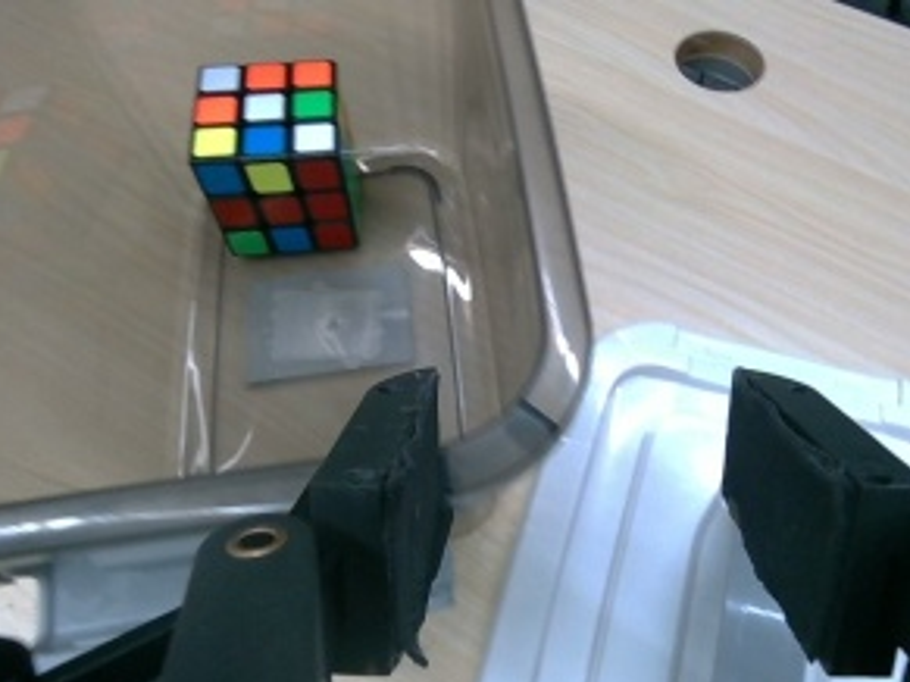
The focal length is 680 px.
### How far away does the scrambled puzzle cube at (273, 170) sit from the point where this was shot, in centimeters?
26.0 cm

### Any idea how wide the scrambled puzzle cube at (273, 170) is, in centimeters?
5.5 cm

